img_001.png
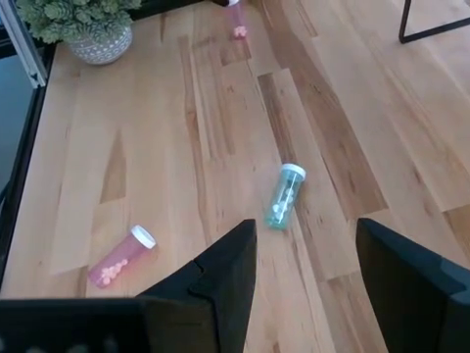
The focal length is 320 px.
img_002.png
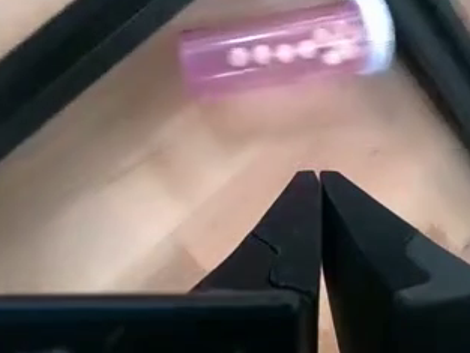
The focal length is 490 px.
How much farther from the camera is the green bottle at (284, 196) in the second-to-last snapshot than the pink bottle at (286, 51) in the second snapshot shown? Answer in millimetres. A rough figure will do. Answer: 163 mm.
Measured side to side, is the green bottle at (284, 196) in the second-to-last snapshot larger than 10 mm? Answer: Yes.
